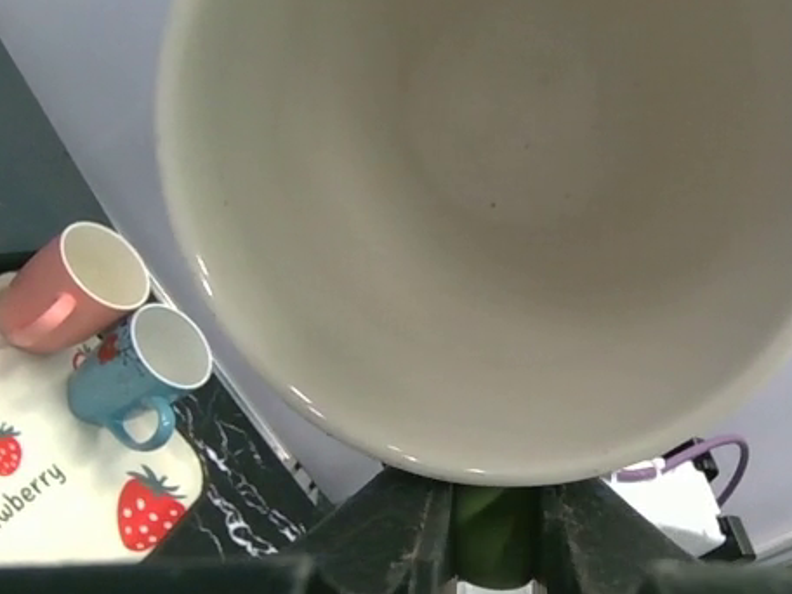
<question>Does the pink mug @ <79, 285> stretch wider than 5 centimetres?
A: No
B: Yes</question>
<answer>B</answer>
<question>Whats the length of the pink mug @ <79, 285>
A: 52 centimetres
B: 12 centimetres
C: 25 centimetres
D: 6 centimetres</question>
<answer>B</answer>
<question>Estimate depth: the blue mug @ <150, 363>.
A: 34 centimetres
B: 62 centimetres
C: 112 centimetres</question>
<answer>B</answer>
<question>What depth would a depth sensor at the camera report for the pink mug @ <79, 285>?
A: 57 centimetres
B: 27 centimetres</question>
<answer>A</answer>
